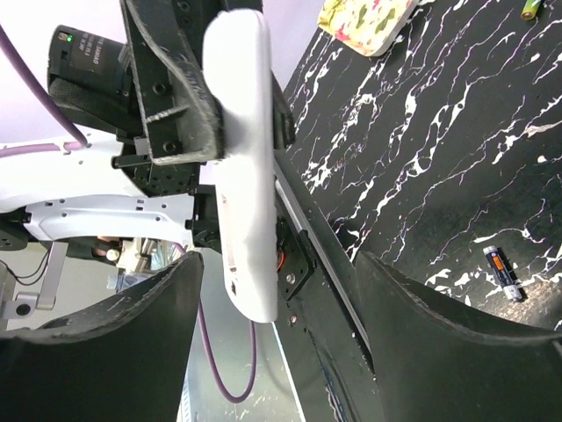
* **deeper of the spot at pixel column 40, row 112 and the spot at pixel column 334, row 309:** the spot at pixel column 40, row 112
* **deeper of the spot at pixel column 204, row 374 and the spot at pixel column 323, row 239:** the spot at pixel column 204, row 374
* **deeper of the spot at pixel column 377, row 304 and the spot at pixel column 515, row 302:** the spot at pixel column 515, row 302
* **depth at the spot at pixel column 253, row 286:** 162 mm
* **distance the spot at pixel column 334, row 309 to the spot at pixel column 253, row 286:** 268 mm
